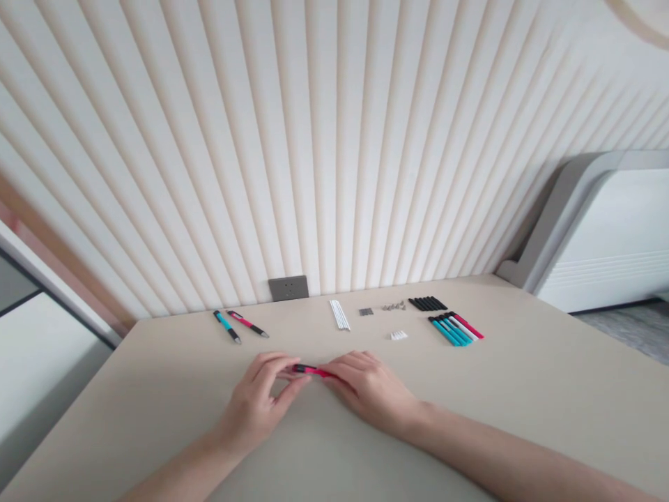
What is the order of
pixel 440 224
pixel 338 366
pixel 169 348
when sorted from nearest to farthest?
1. pixel 338 366
2. pixel 169 348
3. pixel 440 224

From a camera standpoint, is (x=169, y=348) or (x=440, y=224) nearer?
(x=169, y=348)

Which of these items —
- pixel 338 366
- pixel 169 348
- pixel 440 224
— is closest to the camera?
pixel 338 366

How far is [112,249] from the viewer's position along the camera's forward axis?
1.274 metres

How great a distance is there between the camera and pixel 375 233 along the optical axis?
489 millimetres

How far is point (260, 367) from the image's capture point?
27.0 cm

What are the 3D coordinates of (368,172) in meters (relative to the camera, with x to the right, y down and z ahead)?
(0.061, -0.189, 0.398)

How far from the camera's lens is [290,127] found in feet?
2.705

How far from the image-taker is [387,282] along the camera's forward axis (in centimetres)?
60.1

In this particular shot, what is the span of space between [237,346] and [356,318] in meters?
0.242

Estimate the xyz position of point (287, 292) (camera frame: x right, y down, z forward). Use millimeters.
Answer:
(-114, 133, 531)

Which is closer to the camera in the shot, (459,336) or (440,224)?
(459,336)

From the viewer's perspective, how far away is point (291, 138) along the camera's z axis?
0.832 metres

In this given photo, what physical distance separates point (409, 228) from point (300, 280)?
29.7 cm

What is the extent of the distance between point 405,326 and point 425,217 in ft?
1.020

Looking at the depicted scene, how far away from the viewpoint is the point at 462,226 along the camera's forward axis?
53.3 cm

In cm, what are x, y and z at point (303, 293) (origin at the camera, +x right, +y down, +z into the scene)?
(-7.7, 14.0, 54.8)

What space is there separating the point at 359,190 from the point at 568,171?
1.455ft

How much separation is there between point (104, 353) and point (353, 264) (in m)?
0.617

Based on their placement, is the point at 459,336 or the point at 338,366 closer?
the point at 338,366

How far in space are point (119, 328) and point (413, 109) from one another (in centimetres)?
85.7

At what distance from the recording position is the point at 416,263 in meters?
0.583

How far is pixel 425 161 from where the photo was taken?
0.409 meters
